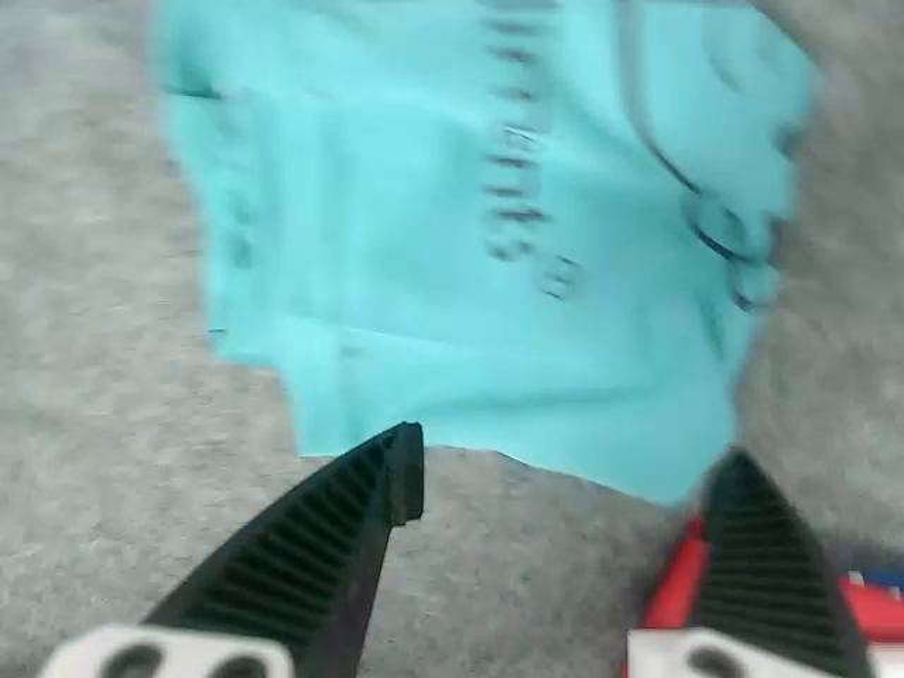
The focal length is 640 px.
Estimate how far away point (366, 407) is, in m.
0.226
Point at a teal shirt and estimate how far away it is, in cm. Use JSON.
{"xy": [466, 211], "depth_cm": 20.3}
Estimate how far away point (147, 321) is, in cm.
21.4
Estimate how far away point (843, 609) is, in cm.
8.0
